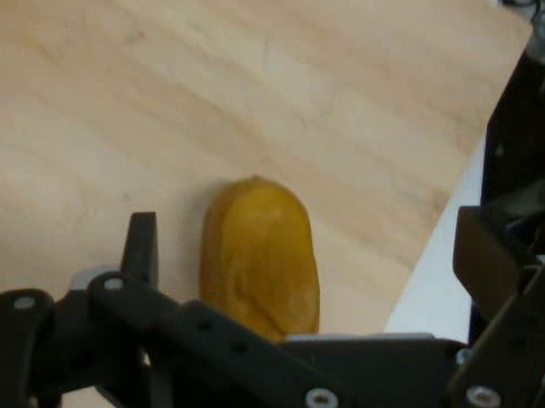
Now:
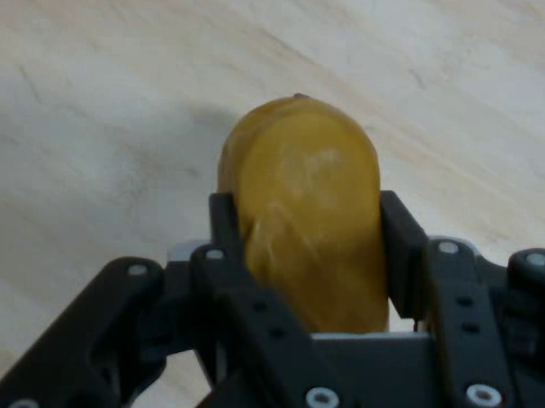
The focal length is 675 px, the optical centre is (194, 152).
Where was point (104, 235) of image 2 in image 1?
[53, 252]
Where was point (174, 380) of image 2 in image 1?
hidden
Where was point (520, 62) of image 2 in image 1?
[380, 107]
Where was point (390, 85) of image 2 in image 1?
[280, 126]
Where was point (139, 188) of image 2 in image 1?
[81, 212]
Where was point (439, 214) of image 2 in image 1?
[324, 225]
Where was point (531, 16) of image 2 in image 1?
[385, 72]
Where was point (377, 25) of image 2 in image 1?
[269, 81]
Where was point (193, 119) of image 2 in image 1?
[125, 156]
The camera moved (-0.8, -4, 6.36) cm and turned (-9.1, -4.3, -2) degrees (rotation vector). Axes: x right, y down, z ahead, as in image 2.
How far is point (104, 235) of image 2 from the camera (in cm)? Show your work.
In image 1: (53, 252)
Lens distortion: small
Corrected for the turn = (53, 252) rotated by (9.1, 4.3, 2) degrees = (105, 139)
Parallax in y = 139 - 235 = -96 px
Pixels from centre = 139 - 152 = -13 px
Depth = (focal length * move down - pixels from centre * move ahead) / parallax = (675 * (-4) - (-13) * 6.36) / (-96) = (-2700 - (-82.68)) / (-96) = -2617.32 / (-96) = 27.3 cm
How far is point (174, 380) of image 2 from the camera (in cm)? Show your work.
In image 1: hidden, so can't triangulate
Depth by eye ~ 26.6 cm
